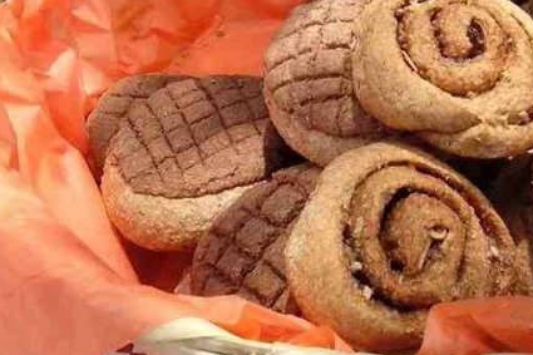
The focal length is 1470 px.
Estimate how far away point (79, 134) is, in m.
0.77
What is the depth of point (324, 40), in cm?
71.1
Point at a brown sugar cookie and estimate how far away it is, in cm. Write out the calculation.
Position in the image: (393, 246)
Edge pixels: (287, 271), (503, 223)
Apparent span = √((503 − 287)² + (271 − 223)²) = 221 px
Actual span ≈ 9.4 cm
Depth = focal length × actual span ÷ apparent span = 1470 × 9.4 ÷ 221 = 62.5 cm
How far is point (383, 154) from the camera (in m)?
0.65
